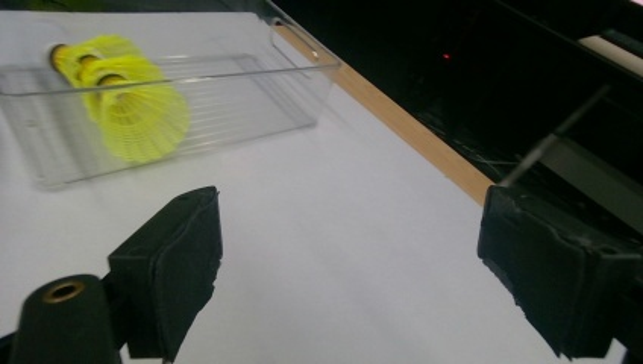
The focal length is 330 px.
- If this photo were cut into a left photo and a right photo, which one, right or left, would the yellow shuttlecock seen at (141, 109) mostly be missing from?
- Right.
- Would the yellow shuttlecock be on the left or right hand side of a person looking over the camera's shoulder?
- Left.
